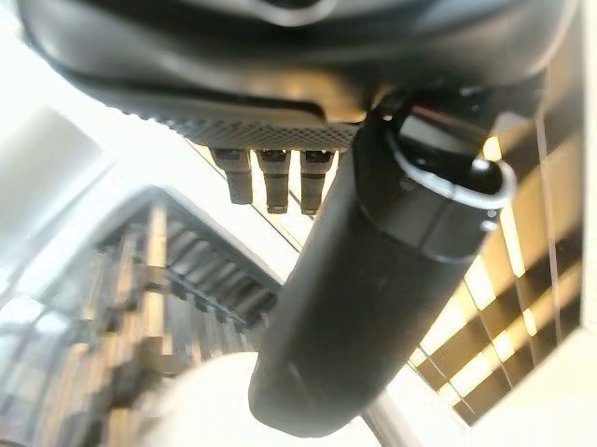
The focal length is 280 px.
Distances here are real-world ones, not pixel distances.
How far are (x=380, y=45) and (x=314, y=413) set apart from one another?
81 millimetres

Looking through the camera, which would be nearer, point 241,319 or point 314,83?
point 314,83

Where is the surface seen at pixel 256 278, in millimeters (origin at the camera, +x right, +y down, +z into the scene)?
(-75, 61, 384)

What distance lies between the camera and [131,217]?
0.30 metres

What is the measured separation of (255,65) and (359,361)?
0.06 m

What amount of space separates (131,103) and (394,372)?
78 mm

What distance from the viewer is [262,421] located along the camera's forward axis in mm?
85

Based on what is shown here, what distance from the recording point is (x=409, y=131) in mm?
48

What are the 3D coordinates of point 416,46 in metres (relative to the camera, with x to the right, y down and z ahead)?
(0.015, -0.026, 0.040)

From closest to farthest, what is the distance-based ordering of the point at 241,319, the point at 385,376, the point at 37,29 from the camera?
the point at 37,29
the point at 385,376
the point at 241,319

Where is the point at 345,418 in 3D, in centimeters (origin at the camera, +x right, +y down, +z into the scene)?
(0.9, 4.9, 7.5)

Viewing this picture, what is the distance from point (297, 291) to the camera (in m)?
0.07

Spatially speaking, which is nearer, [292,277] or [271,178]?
[292,277]

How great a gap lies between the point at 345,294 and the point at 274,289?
35.9 cm

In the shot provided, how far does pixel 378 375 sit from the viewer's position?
0.07 meters

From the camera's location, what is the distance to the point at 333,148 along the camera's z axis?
0.256ft

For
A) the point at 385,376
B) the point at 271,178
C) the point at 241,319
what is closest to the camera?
the point at 385,376

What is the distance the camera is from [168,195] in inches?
12.01

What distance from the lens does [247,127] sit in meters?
0.06

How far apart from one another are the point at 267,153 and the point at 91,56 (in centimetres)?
8.2

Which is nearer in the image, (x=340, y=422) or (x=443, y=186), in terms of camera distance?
(x=443, y=186)

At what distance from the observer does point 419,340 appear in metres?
0.06

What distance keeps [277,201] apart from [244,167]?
4.1 cm
